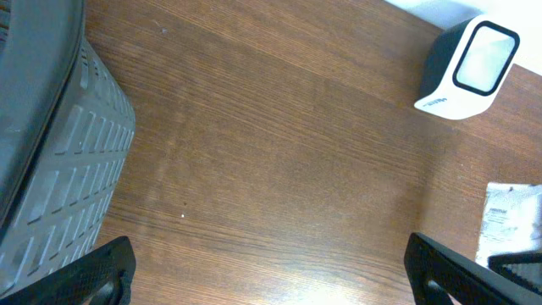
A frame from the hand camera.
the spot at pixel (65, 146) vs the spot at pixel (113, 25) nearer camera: spot at pixel (65, 146)
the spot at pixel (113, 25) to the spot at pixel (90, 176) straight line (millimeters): 239
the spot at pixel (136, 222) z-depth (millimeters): 349
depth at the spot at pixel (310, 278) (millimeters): 395
